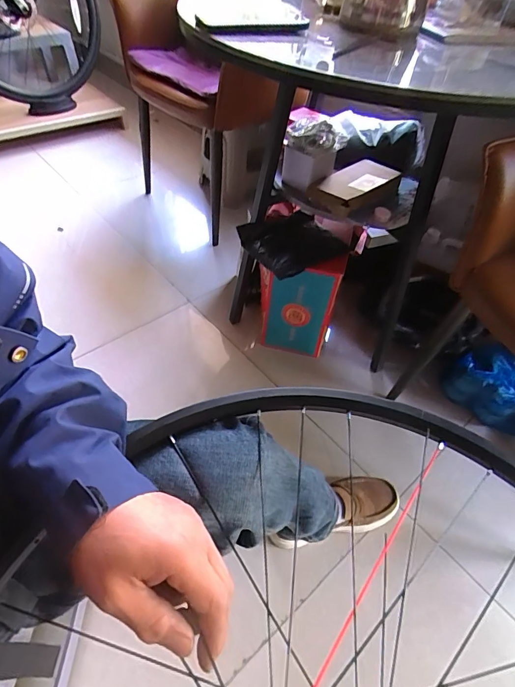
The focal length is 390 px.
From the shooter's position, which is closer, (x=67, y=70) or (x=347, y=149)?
(x=347, y=149)

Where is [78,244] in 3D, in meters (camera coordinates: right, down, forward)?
(-0.635, -0.351, 1.397)

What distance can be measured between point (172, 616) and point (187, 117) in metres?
1.223

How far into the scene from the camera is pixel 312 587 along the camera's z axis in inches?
28.66

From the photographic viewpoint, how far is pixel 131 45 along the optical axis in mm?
1215

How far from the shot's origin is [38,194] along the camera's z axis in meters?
1.593

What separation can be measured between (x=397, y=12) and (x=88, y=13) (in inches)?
68.59

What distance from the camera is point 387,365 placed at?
1.023m

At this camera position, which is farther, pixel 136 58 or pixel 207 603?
pixel 136 58

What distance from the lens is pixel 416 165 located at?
0.874 metres

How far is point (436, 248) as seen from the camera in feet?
3.497

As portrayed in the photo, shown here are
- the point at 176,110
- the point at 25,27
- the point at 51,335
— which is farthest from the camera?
the point at 25,27

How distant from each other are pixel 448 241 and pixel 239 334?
62.6 cm

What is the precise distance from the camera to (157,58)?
3.820 feet

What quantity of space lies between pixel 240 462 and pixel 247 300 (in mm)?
824

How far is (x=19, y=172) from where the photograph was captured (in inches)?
64.37

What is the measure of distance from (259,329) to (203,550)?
0.860m

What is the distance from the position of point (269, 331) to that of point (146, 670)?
2.476ft

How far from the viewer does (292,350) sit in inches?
42.76

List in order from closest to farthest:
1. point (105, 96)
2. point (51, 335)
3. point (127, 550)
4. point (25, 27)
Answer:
point (127, 550)
point (51, 335)
point (25, 27)
point (105, 96)

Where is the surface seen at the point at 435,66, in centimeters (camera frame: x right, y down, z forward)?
(34.9, -54.2, 77.1)

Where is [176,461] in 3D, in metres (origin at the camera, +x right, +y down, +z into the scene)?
(-0.078, 0.113, 0.377)
